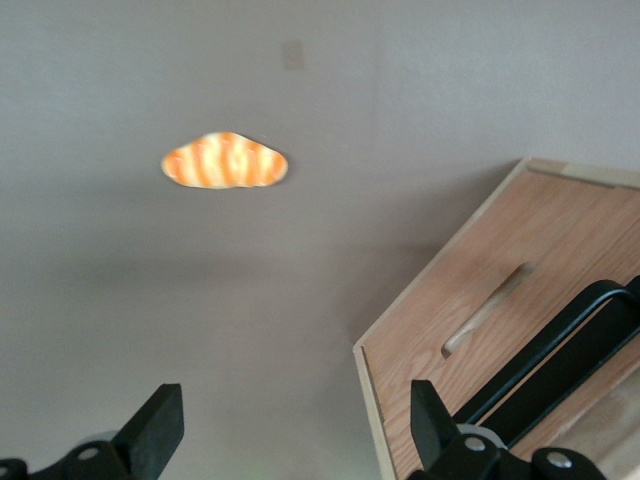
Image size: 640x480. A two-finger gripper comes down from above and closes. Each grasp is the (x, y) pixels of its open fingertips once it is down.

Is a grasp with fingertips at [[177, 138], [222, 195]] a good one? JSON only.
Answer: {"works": true}

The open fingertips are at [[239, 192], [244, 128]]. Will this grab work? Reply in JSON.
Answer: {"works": true}

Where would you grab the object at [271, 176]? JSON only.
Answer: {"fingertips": [[223, 123], [231, 195]]}

